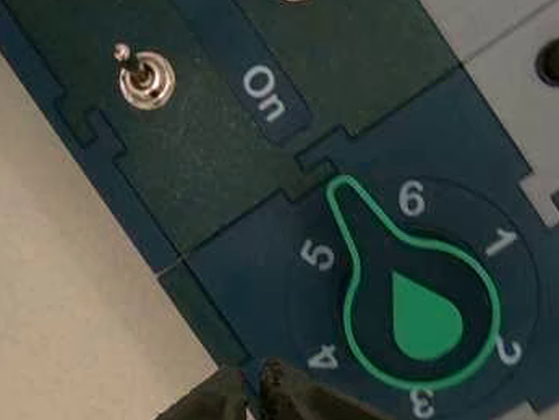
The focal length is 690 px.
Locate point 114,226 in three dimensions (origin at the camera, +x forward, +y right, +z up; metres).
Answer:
(0.301, -0.074, -0.007)

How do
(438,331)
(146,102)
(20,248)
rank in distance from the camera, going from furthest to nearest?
(20,248), (146,102), (438,331)

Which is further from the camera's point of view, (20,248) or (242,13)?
(20,248)

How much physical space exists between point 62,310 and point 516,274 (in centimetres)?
19.5

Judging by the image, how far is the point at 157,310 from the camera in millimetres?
303

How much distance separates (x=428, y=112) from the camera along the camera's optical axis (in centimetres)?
20.8

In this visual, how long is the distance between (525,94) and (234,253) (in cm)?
9.6

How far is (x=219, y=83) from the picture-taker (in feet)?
0.687

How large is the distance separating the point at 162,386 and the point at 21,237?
3.67 inches

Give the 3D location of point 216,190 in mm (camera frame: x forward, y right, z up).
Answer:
(211, -20, 6)

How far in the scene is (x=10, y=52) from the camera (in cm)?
21.2

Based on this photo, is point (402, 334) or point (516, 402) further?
point (516, 402)

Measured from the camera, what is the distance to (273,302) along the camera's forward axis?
21.2 centimetres

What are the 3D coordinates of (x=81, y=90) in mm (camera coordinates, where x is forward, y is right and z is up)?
(211, -61, 37)

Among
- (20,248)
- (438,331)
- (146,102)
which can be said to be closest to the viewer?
(438,331)

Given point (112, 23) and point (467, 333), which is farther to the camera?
point (112, 23)

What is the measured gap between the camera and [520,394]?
0.691 feet

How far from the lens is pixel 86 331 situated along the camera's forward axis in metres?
0.305

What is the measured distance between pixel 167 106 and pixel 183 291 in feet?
0.187

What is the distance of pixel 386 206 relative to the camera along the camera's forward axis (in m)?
0.209

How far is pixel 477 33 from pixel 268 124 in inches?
2.53

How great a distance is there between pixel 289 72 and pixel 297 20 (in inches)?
0.59

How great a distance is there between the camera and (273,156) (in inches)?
8.26
